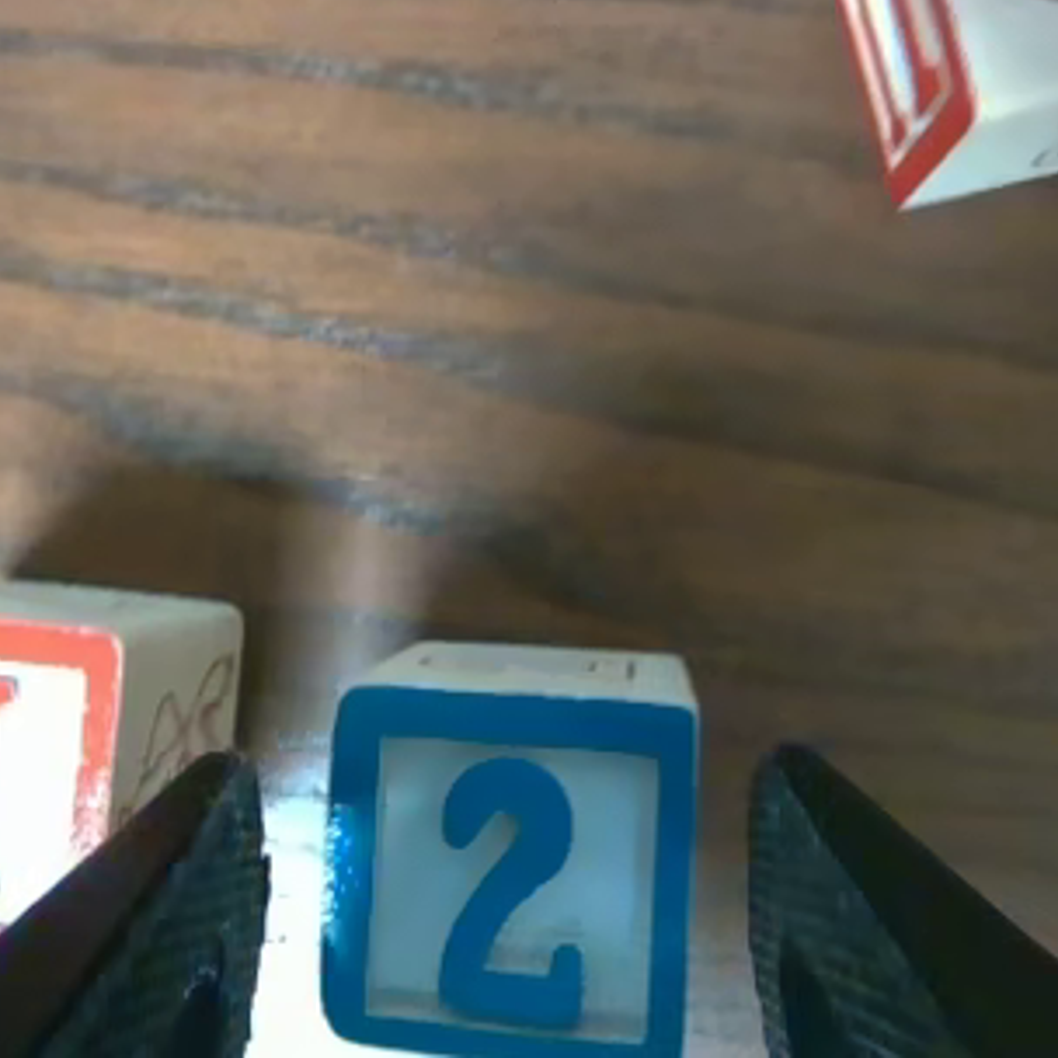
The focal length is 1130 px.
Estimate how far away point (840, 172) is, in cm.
12.1
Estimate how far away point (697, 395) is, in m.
0.121
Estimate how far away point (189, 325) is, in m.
0.130
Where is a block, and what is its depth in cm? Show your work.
Pixel: (513, 749)
Endpoints: (328, 840), (689, 862)
Size in pixels = sqrt((689 - 328)^2 + (862 - 840)^2) = 362 px
True size: about 2.9 cm
Distance = focal length * true size / size in pixels = 1130 * 2.9 / 362 = 9.1 cm
